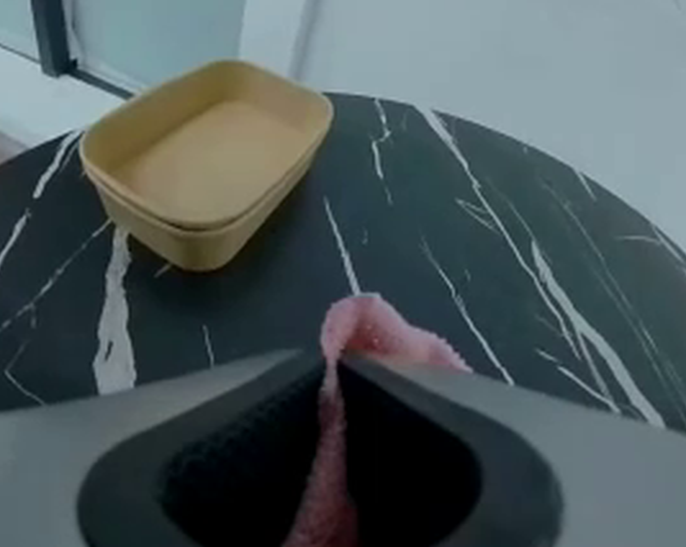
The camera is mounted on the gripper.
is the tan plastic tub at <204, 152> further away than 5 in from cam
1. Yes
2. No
1

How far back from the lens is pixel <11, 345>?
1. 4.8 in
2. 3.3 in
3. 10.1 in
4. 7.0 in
4

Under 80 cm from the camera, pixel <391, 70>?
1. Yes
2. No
1

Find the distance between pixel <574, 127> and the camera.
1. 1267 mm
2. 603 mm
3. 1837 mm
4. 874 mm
2

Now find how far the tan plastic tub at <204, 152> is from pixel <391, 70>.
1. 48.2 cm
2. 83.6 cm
1

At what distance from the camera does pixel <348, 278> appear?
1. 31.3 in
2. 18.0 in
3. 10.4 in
3

